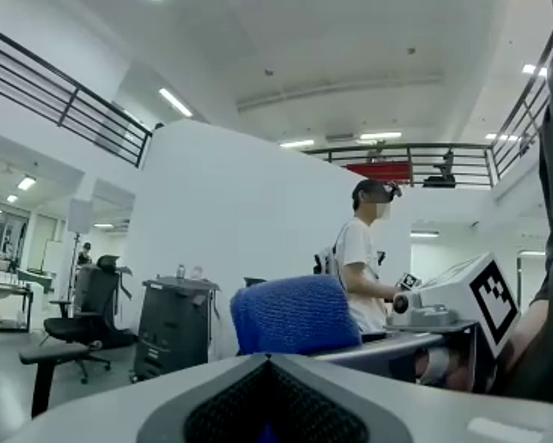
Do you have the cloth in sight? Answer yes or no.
yes
